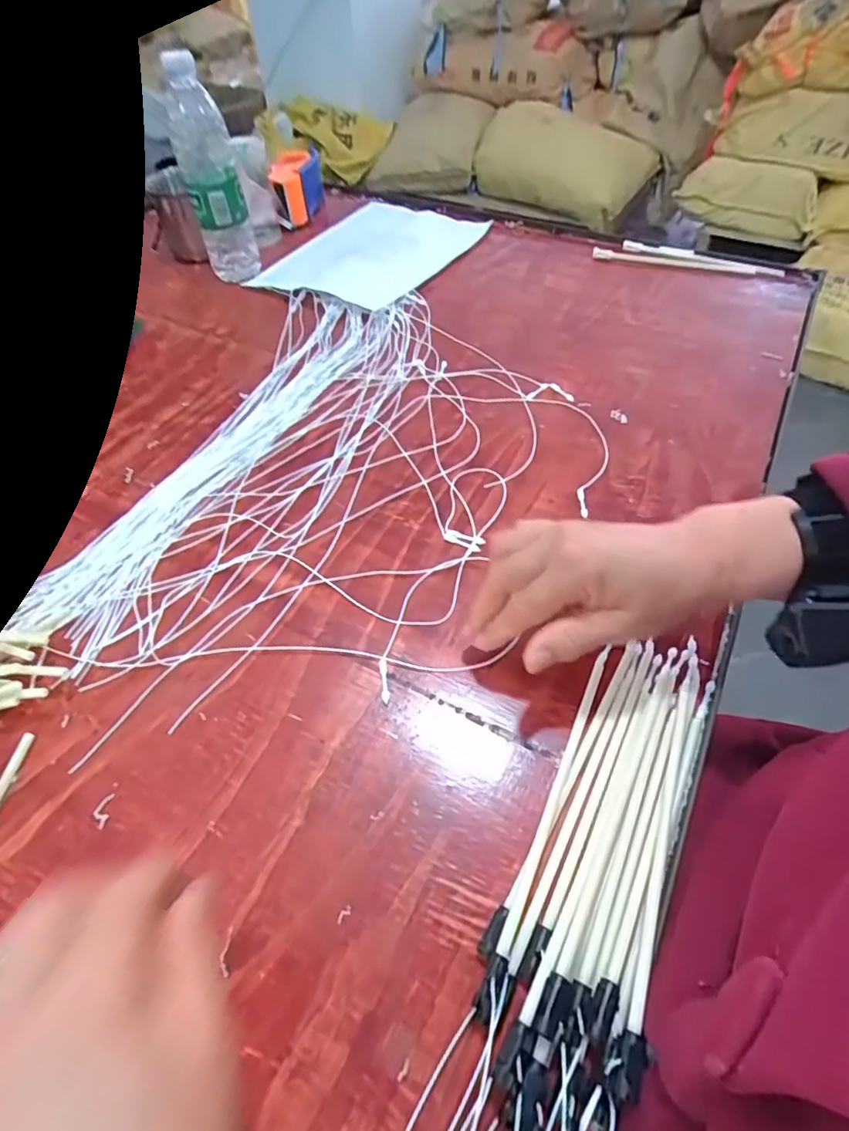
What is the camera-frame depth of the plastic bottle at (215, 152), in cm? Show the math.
Opposite edges: (177, 49), (238, 282)
Real size across the line of sight ≈ 28.1 cm
Apparent size = √((238 − 177)² + (282 − 49)²) = 241 px
Focal length ≈ 560 px
Distance from the camera = focal length × real size ÷ apparent size = 560 × 28.1 ÷ 241 = 65.3 cm
